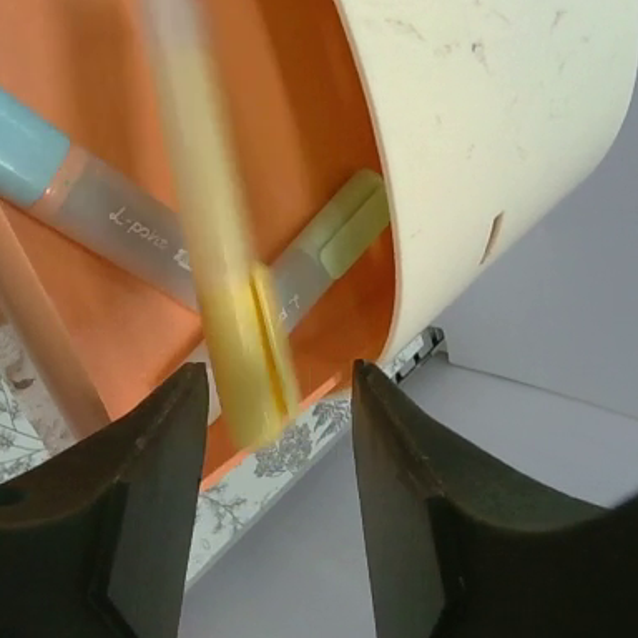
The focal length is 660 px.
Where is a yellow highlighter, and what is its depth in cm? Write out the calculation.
Pixel: (246, 341)
Edges: (179, 215), (240, 200)
Span in pixels = sqrt((240 - 179)**2 + (215 - 200)**2) = 63 px
Real span ~ 1.6 cm
Depth = focal length * real span / span in pixels = 660 * 1.6 / 63 = 16.8 cm
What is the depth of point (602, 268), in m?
0.463
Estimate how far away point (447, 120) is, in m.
0.180
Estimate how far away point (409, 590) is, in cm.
7.5
